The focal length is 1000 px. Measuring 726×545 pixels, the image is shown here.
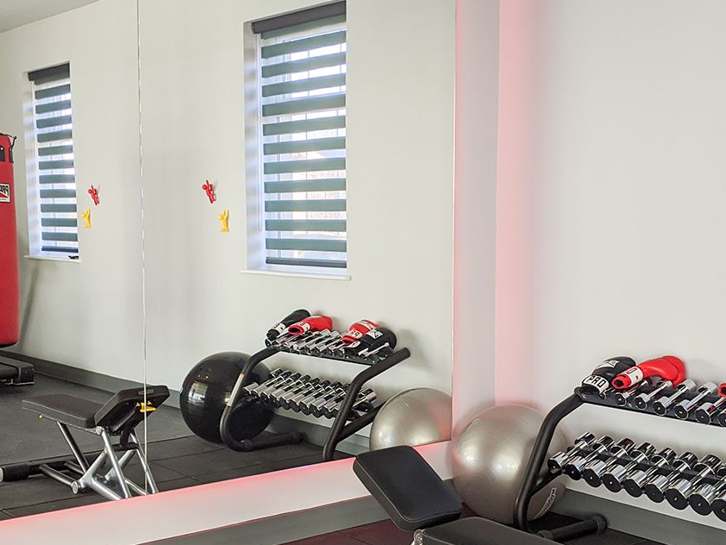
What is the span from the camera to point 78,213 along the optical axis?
347 centimetres

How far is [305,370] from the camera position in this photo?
13.0 feet

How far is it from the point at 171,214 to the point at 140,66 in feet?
1.69

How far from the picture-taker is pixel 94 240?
138 inches

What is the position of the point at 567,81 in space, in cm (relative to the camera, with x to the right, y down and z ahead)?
(87, -80, 423)

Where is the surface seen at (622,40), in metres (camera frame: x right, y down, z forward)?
(1.04, -0.93, 4.00)

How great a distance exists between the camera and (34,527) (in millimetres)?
3310

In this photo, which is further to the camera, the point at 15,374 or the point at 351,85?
the point at 351,85

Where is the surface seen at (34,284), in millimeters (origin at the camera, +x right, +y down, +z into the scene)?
(-1098, 41, 3424)

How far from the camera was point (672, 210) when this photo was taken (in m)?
3.82

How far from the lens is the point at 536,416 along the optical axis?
4.17 meters

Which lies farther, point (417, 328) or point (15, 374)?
point (417, 328)

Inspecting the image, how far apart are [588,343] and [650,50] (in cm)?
121

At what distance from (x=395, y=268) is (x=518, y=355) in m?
0.75

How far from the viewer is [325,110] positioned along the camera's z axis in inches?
156

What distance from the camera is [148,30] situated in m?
3.52

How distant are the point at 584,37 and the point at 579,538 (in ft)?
6.74

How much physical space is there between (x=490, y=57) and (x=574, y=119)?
52 centimetres

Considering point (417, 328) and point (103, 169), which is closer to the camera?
point (103, 169)

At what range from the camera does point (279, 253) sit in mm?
3902

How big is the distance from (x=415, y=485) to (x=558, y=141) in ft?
6.02
